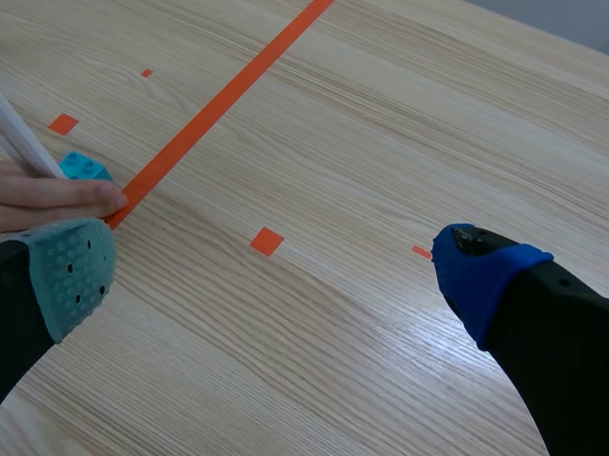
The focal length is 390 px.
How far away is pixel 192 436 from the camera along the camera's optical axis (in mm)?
242

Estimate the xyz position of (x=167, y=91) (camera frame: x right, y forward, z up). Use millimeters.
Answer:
(-130, 367, 129)

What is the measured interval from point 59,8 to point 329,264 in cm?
40.1

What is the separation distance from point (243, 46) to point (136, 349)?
307mm

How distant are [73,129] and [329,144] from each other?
8.93 inches

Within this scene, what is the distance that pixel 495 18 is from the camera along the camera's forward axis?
1.451 ft

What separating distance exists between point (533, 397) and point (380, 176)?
0.883ft

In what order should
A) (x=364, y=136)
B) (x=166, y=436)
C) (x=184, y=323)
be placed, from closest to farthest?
(x=166, y=436) < (x=184, y=323) < (x=364, y=136)

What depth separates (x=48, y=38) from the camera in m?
0.391

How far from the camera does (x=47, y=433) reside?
239mm

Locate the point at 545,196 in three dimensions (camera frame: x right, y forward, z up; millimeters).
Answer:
(210, 334, 28)

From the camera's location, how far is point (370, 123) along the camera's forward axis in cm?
36.2

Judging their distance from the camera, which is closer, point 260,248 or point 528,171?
point 260,248

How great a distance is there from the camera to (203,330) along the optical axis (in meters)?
0.271

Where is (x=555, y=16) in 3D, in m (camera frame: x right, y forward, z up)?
(0.356, 0.538, 0.300)

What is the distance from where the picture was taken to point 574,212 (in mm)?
328

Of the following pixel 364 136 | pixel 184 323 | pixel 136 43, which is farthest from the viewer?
pixel 136 43

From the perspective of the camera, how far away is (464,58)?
40.8 centimetres

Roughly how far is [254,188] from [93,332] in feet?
0.517

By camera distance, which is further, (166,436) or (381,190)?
(381,190)

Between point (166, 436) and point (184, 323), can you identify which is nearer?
point (166, 436)

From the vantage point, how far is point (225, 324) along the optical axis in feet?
0.898

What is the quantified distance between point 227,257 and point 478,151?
243mm
